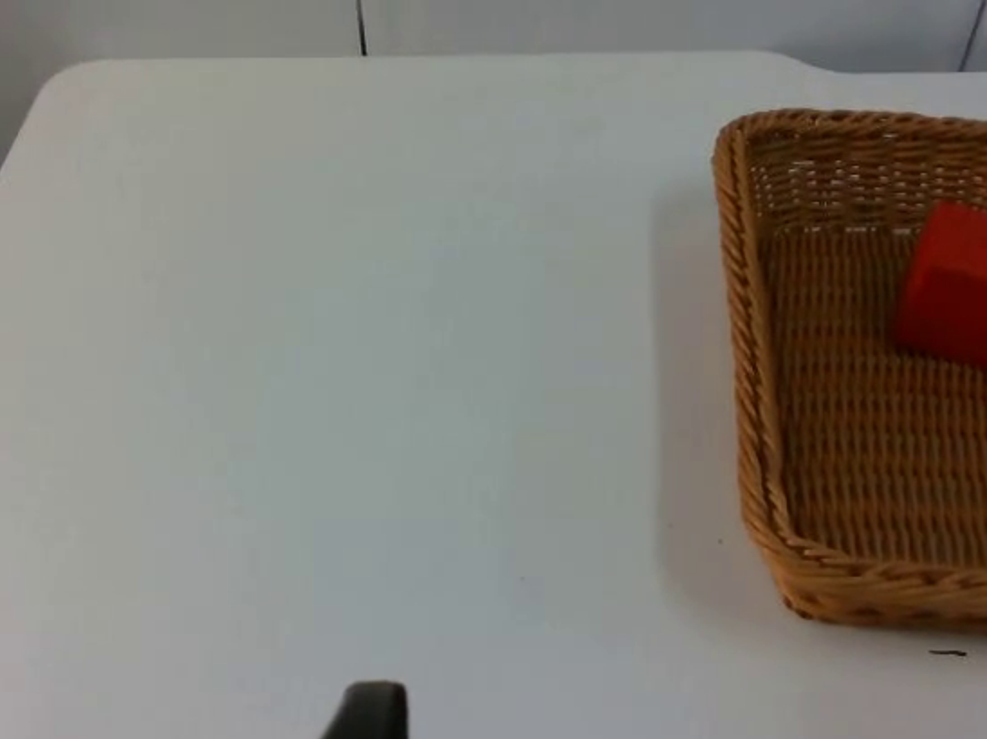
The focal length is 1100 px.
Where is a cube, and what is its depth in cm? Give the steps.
Position in the image: (957, 289)
Endpoints: (949, 202), (949, 359)
Span in pixels = 359 - 202 = 157 px
Real span: about 7.1 cm
Depth = focal length * real span / span in pixels = 1100 * 7.1 / 157 = 49.7 cm
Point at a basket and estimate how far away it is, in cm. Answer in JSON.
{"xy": [746, 395], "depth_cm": 44.6}
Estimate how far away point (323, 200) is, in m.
0.640
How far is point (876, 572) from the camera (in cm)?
39.3
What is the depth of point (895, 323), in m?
0.524
